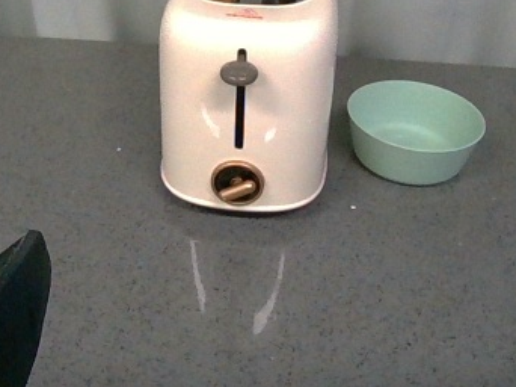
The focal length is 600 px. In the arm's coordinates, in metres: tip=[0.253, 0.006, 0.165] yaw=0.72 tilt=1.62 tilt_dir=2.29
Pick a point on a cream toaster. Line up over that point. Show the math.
Cream toaster: at (246, 64)
Spot straight below the gripper: below the picture
Error right in the picture ≈ 0.005 m
Error up in the picture ≈ 0.277 m
Picture right, in the arm's axes = (cos(yaw), sin(yaw)) = (cos(0.72), sin(0.72)) = (0.752, 0.659)
Picture up, in the arm's axes = (-sin(yaw), cos(yaw)) = (-0.659, 0.752)
Move = error right · picture right + error up · picture up = 0.005 · (0.752, 0.659) + 0.277 · (-0.659, 0.752) = (-0.179, 0.212) m
New position = tip + move = (0.253, 0.006) + (-0.179, 0.212) = (0.074, 0.218) m
Distance to move = √((-0.179)² + 0.212²) = 0.277 m
Lined up before the move (within 0.02 m)? 0.277 ≥ 0.02, so no
